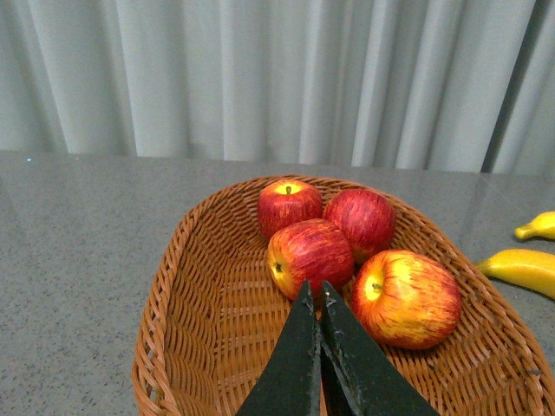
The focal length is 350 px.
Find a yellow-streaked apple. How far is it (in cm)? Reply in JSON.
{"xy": [408, 297], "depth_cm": 22.4}
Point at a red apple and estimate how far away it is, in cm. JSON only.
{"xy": [311, 251], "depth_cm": 26.8}
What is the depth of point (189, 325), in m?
0.24
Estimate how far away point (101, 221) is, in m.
0.43
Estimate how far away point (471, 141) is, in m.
0.62
